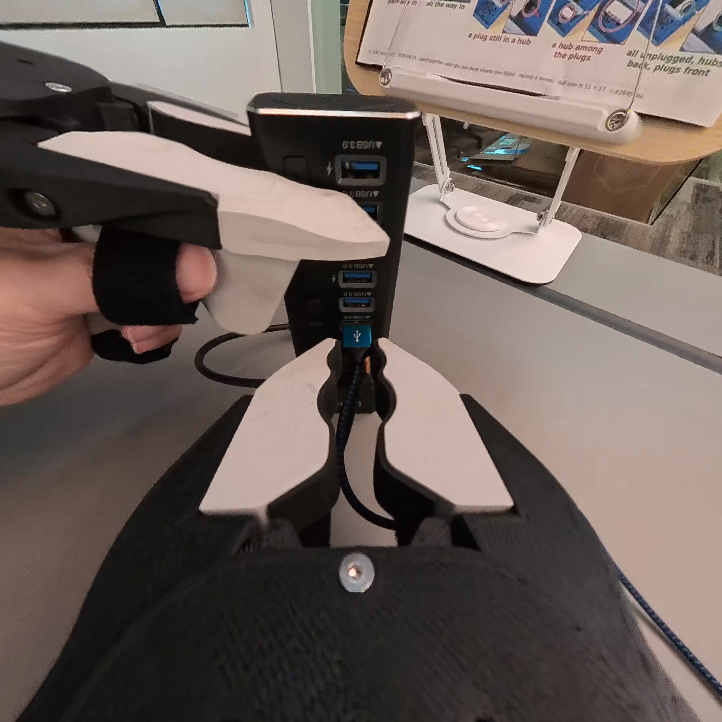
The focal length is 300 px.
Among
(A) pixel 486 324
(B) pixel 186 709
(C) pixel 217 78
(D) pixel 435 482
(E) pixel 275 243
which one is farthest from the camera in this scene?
(C) pixel 217 78

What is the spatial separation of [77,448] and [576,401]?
339mm

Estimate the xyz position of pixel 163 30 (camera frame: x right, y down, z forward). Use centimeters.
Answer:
(-132.7, -222.0, 203.4)

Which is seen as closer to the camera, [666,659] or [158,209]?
[158,209]

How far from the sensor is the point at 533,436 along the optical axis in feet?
0.68

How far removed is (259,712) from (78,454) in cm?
22.0

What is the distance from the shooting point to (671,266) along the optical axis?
1.149 ft

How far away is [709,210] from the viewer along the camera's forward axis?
7.226 feet

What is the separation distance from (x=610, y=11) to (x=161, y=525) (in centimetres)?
35.8

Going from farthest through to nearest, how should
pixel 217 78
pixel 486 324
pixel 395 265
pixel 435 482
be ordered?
pixel 217 78
pixel 486 324
pixel 395 265
pixel 435 482

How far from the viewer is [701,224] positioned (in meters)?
2.06

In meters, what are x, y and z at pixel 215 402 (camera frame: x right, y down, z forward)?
(-0.102, 0.029, 0.213)

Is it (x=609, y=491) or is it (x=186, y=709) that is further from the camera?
(x=609, y=491)

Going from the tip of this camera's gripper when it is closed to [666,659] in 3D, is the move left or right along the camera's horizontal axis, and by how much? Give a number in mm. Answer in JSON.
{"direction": "right", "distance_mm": 139}

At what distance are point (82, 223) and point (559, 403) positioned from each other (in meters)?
0.27

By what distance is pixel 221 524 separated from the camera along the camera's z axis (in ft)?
0.20

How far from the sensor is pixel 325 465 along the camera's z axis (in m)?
0.07

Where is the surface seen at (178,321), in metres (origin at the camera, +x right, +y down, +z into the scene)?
(-0.060, -0.013, 0.100)

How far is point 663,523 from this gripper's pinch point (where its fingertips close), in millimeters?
203

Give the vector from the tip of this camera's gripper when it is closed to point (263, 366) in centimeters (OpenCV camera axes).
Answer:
(-7.5, 1.1, 9.1)

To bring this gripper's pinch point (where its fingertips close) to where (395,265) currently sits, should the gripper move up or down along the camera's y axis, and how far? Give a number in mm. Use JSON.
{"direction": "up", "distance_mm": 31}

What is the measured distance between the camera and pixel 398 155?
93mm

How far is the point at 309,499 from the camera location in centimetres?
6.9

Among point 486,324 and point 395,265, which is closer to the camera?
point 395,265

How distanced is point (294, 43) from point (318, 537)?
11.847ft

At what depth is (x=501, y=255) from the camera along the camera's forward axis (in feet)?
1.13

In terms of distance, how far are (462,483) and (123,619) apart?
0.07 metres
